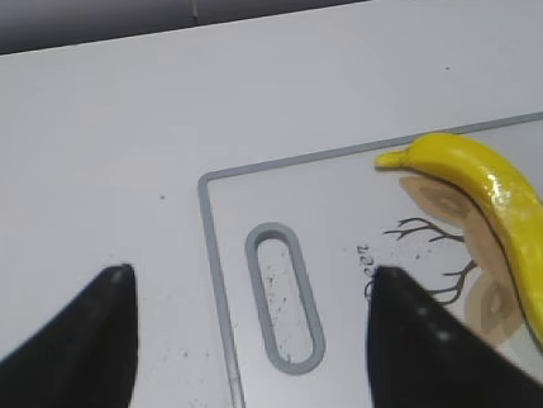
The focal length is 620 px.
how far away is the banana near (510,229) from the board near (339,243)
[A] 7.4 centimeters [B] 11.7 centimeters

[B]

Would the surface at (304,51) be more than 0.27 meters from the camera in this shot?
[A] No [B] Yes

[B]

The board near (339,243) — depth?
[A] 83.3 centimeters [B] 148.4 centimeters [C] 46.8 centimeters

[C]

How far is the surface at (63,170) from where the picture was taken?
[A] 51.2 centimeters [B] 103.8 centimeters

[A]

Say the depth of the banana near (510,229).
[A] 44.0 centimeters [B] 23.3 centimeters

[A]

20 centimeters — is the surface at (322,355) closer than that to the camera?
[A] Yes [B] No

[B]

